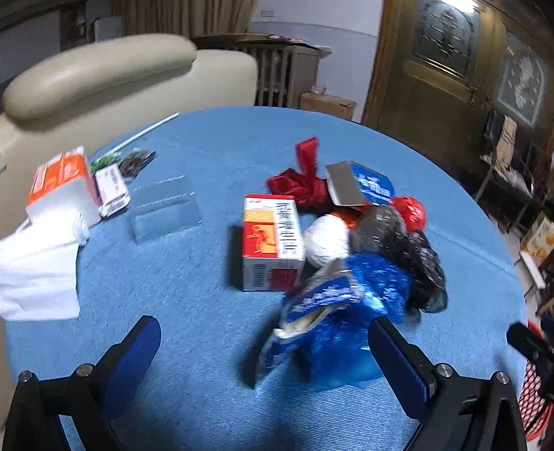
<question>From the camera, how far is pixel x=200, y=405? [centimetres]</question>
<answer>Pixel x=200, y=405 has a depth from the camera of 12.9 cm.</answer>
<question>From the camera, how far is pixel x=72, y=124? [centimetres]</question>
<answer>Pixel x=72, y=124 has a depth from the camera of 34.0 cm.</answer>
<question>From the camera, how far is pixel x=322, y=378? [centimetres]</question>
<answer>Pixel x=322, y=378 has a depth from the camera of 14.0 cm.</answer>
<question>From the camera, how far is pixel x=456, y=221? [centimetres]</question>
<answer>Pixel x=456, y=221 has a depth from the camera of 34.4 cm.</answer>
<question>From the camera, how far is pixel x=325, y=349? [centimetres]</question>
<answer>Pixel x=325, y=349 has a depth from the camera of 14.1 cm.</answer>
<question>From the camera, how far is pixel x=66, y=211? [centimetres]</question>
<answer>Pixel x=66, y=211 has a depth from the camera of 20.1 cm.</answer>
